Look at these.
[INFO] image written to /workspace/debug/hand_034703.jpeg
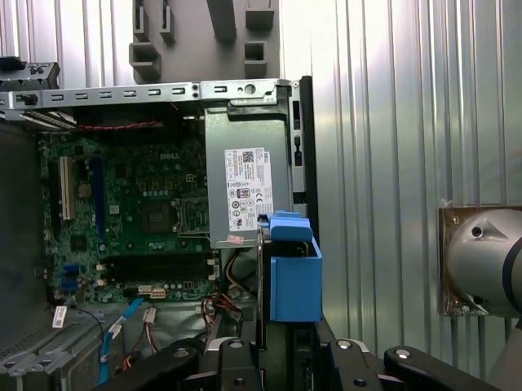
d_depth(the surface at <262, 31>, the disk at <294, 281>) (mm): 329
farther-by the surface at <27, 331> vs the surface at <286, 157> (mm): 96
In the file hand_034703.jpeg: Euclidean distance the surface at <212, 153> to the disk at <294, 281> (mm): 204
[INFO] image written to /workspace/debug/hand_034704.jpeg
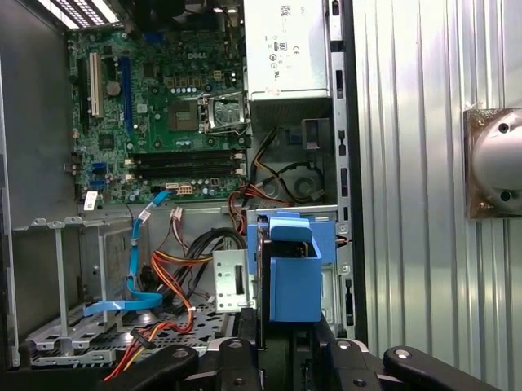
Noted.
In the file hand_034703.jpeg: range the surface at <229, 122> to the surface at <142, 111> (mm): 84
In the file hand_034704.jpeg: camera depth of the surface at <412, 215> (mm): 471
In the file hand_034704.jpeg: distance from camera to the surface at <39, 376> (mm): 297
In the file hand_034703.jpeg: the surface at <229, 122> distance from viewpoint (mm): 305
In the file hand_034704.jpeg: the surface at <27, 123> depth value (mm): 365
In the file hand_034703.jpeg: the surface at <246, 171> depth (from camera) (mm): 305
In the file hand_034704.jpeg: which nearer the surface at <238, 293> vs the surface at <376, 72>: surface at <238, 293>
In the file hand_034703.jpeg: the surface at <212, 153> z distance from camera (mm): 305
